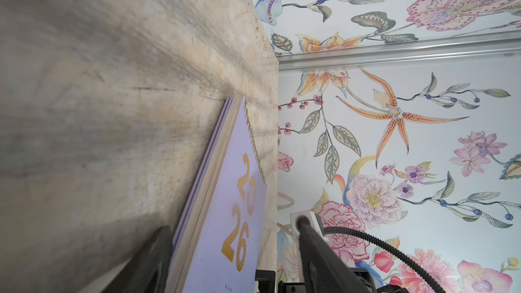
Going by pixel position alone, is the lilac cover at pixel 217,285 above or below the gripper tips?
Below.
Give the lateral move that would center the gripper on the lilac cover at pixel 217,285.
Left by 0.013 m.
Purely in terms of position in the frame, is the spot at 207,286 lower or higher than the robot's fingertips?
Lower.
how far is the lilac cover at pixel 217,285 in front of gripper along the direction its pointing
~0.006 m.
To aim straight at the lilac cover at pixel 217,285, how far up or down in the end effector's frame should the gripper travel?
Down by 0.050 m.
